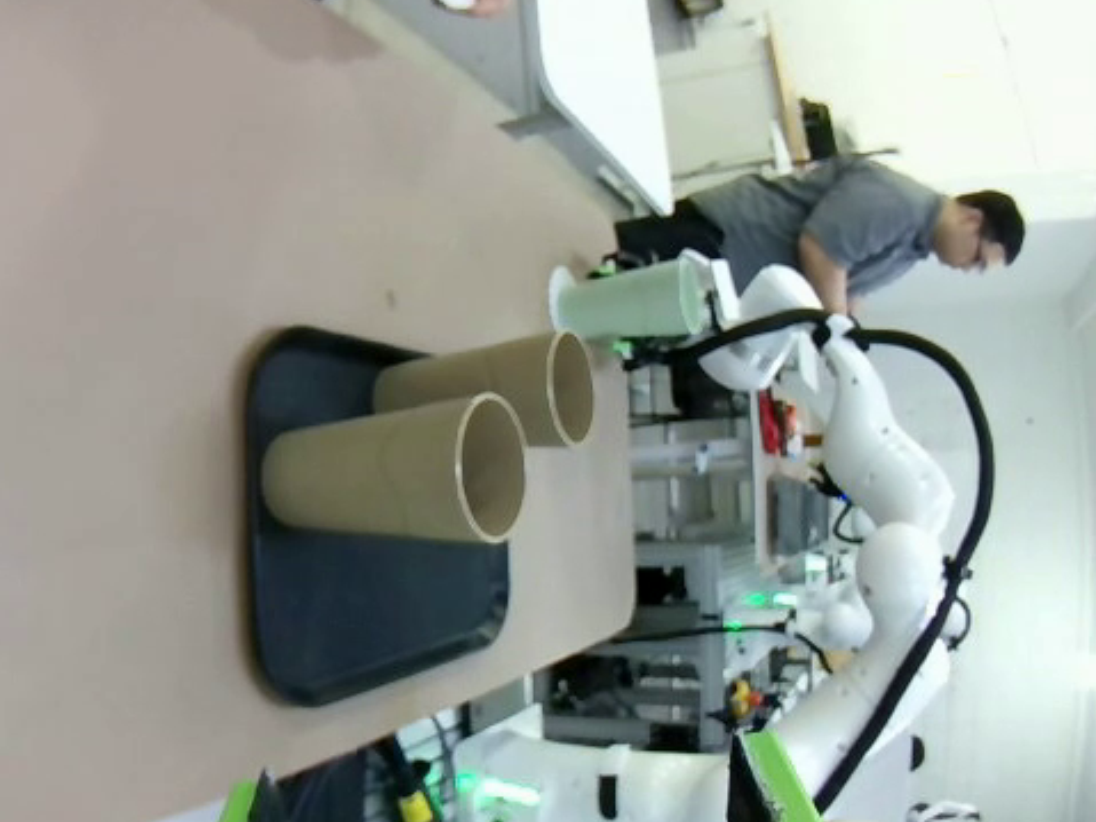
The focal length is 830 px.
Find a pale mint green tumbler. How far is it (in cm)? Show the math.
Position in the image: (657, 301)
Opposite edges: (625, 274), (631, 338)
Span in the image = sqrt((631 - 625)**2 + (338 - 274)**2) = 64 px
Actual span ~ 7.5 cm
Depth = focal length * actual span / span in the image = 830 * 7.5 / 64 = 97.3 cm
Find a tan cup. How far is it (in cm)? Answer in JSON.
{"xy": [429, 472], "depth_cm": 45.7}
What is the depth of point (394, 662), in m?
0.657
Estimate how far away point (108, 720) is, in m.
0.418
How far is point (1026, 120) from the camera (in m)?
3.363
